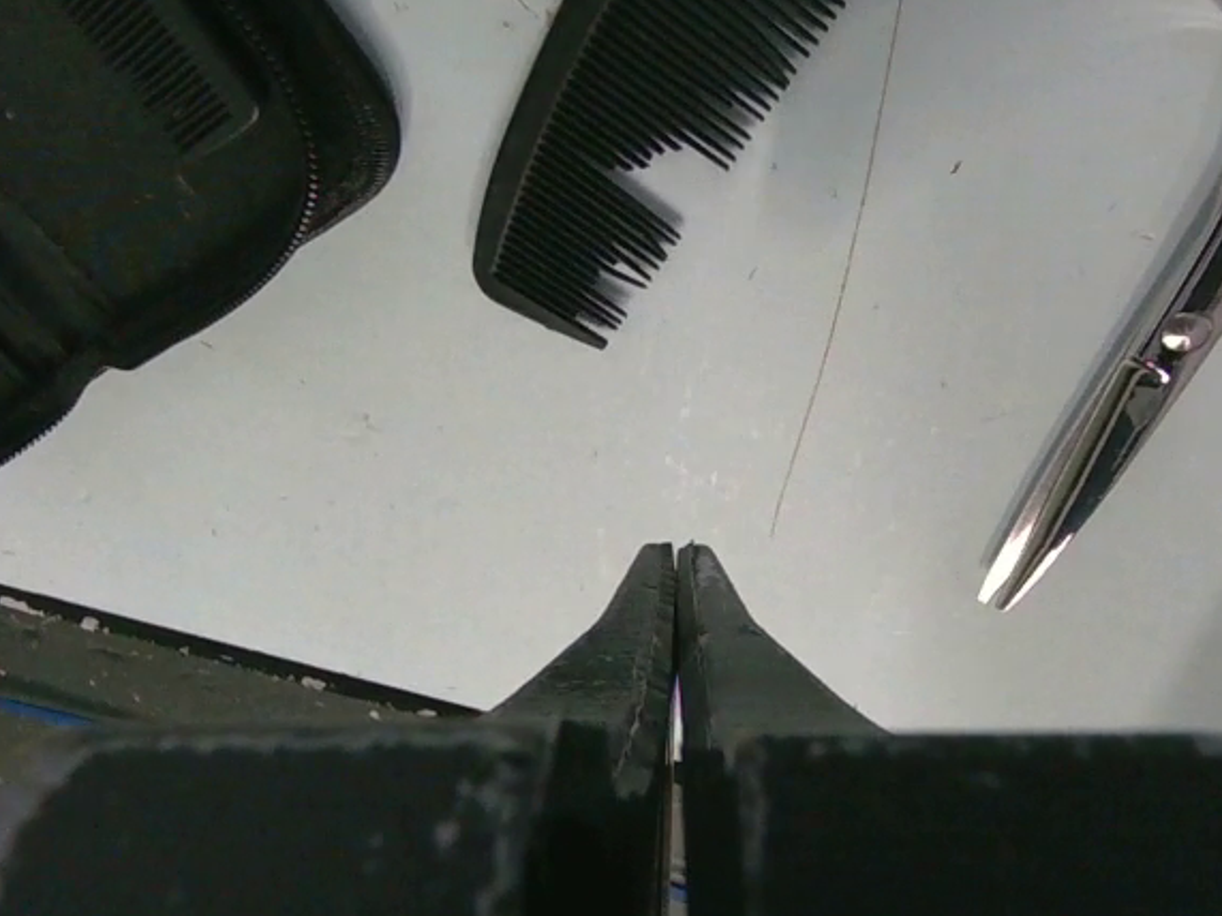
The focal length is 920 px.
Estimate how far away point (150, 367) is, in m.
0.214
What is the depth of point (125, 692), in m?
0.305
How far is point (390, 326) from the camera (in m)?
0.192
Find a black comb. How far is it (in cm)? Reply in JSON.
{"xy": [696, 13], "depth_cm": 14.2}
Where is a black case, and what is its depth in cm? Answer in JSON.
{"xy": [84, 118], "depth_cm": 16.8}
